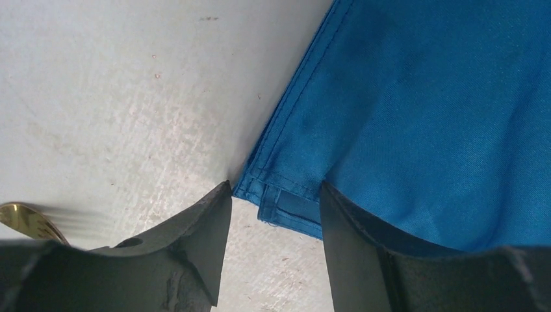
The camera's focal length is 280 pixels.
Q: Compared with the jaws, is the cloth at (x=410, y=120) on the left or the right?
A: right
Q: Along the viewing direction, how far away is the cloth? I need it in centimetres. Roughly is fine. Leave out the unit.
A: 13
